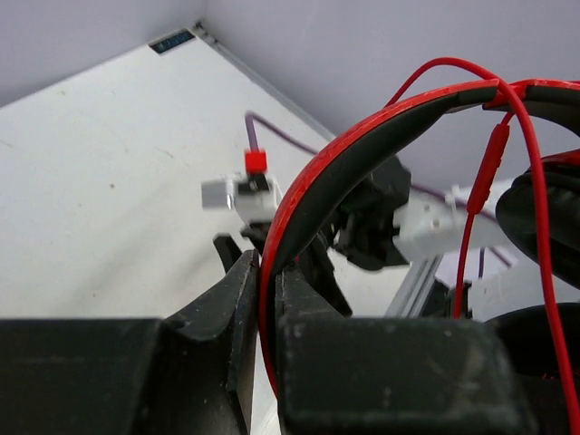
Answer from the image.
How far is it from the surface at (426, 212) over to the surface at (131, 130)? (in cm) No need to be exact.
50 cm.
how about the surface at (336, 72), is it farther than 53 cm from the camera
Yes.
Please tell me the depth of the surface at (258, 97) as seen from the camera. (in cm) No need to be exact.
76 cm.
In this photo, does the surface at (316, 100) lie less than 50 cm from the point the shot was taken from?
No.
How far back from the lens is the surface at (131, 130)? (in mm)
617 mm.
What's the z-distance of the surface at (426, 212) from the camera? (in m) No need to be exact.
0.36 m.
